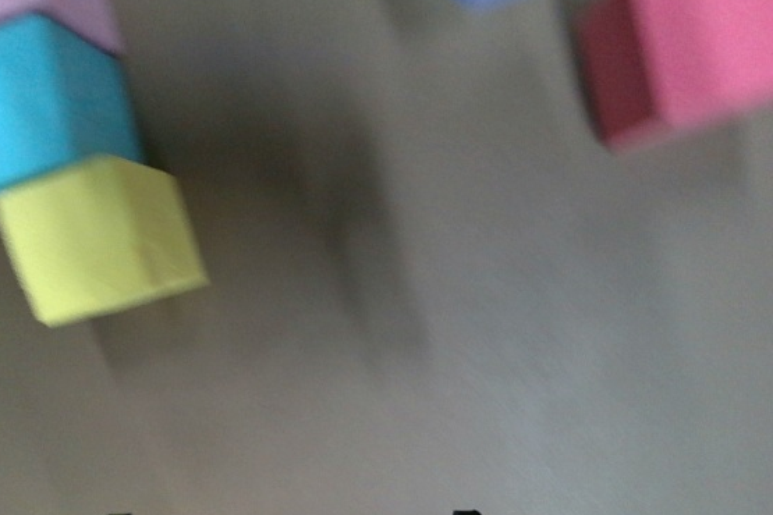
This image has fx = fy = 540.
Suppose the picture is mirrored top-to-bottom. Is the yellow block at (96, 231) then to the right or left of the deep pink block at (678, 57)? left
Would a hand coming straight in from the right edge of the frame pass the deep pink block at (678, 57)'s horizontal position before reaching the yellow block at (96, 231)'s? yes
